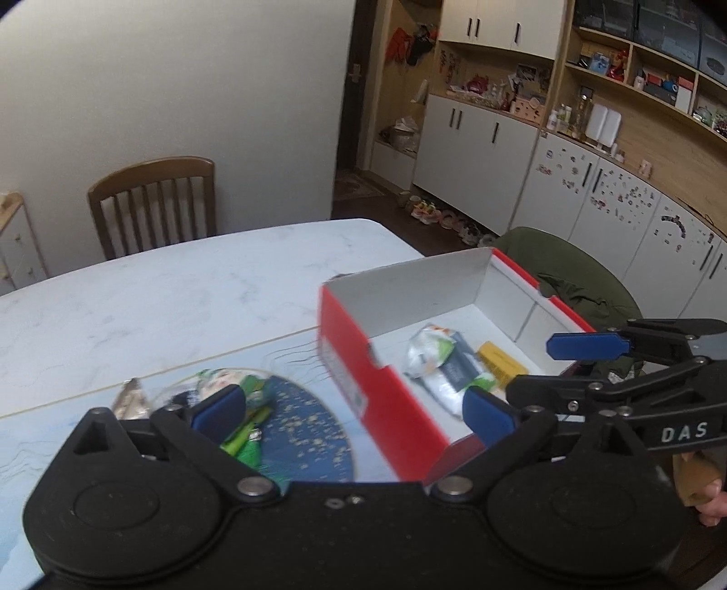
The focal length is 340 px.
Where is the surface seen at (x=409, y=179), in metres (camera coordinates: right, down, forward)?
(0.436, -1.086, 2.672)

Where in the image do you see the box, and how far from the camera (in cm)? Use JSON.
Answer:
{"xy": [386, 400], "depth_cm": 28.1}

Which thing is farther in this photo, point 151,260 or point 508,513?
point 151,260

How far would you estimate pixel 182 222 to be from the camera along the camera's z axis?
106.8 centimetres

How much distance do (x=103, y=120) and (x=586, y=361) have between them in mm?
1299

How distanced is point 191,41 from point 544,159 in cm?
184.5

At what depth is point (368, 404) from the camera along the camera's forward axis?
31.6 centimetres

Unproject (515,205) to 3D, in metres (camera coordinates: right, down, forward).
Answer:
(0.997, -0.653, 1.895)

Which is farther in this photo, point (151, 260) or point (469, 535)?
point (151, 260)

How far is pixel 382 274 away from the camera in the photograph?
384mm

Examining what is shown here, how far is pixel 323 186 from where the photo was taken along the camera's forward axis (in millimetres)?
1400

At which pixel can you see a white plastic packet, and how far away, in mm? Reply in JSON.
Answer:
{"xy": [443, 363], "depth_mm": 375}

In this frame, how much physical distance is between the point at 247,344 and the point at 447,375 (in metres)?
0.245

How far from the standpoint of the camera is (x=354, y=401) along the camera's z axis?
1.144ft

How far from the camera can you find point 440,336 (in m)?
0.377

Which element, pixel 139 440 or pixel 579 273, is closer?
pixel 139 440

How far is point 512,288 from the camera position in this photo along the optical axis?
449 millimetres

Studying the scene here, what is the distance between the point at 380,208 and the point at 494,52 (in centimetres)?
152.3

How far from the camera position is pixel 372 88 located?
259.0 cm
